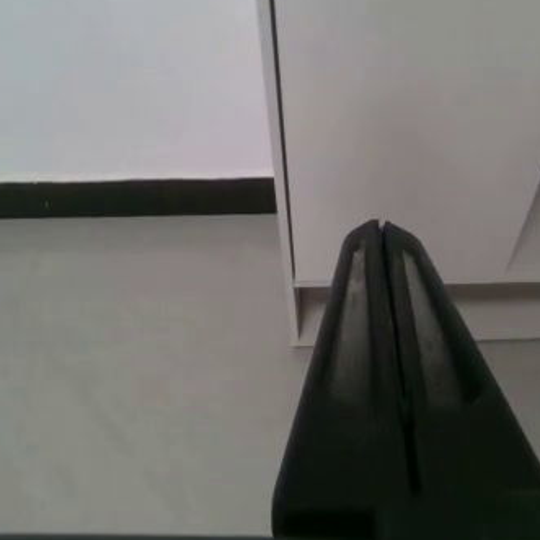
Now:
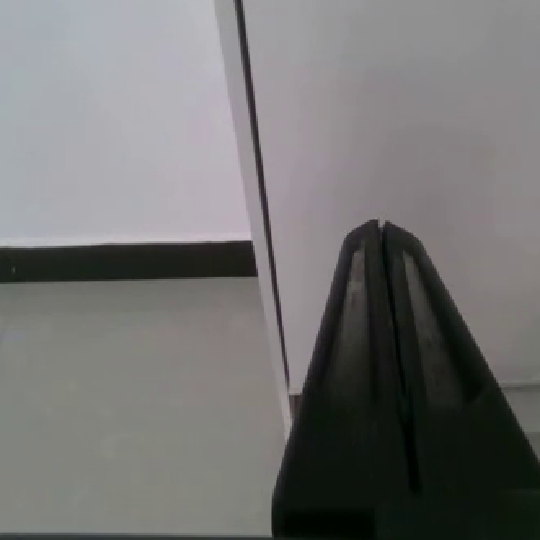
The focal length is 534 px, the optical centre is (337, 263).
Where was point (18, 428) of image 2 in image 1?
[56, 335]
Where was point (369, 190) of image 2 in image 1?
[365, 76]
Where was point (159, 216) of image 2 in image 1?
[179, 152]
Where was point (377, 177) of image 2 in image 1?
[371, 64]
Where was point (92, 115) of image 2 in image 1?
[126, 56]
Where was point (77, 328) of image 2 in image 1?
[105, 255]
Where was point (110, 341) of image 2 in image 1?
[134, 266]
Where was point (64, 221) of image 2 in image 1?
[96, 157]
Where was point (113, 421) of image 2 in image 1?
[140, 329]
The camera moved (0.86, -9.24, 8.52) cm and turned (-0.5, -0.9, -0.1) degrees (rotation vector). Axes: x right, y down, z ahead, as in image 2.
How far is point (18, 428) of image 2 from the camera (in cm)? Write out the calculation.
In image 1: (56, 335)
Lens distortion: small
With the camera's turn undone = (56, 335) rotated by (0.5, 0.9, 0.1) degrees = (67, 329)
Parallax in y = 329 − 428 = -99 px
Pixels from centre = 329 − 263 = 66 px
Depth = (focal length × move down − pixels from centre × move ahead) / parallax = (534 × (-9.24) − 66 × 8.52) / (-99) = (-4934.16 − 562.32) / (-99) = -5496.48 / (-99) = 55.5 cm
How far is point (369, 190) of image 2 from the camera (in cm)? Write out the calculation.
In image 1: (365, 76)
Lens distortion: small
With the camera's turn undone = (365, 76) rotated by (0.5, 0.9, 0.1) degrees = (374, 71)
Parallax in y = 71 − 190 = -119 px
Pixels from centre = 71 − 263 = -192 px
Depth = (focal length × move down − pixels from centre × move ahead) / parallax = (534 × (-9.24) − (-192) × 8.52) / (-119) = (-4934.16 − (-1635.84)) / (-119) = -3298.32 / (-119) = 27.7 cm
